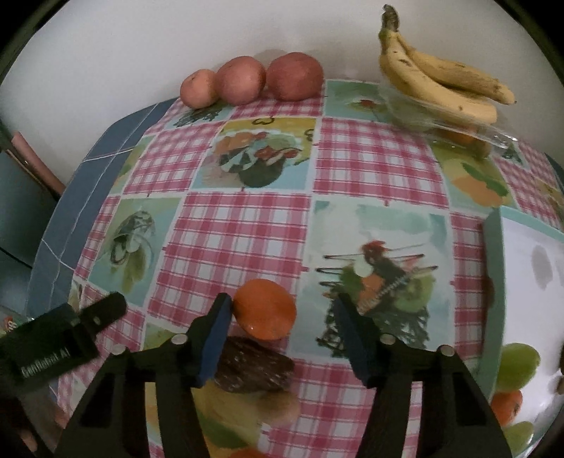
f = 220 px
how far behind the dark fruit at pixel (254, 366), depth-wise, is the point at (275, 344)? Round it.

Looks like 3 cm.

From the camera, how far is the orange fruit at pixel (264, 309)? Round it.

The camera is 11 cm from the orange fruit at pixel (264, 309).

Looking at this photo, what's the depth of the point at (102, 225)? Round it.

It's roughly 21 cm from the lens.

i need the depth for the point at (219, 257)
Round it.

The point at (219, 257) sits about 17 cm away.

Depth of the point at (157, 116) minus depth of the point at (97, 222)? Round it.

Close to 10 cm.

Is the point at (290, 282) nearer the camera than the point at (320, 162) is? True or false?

true

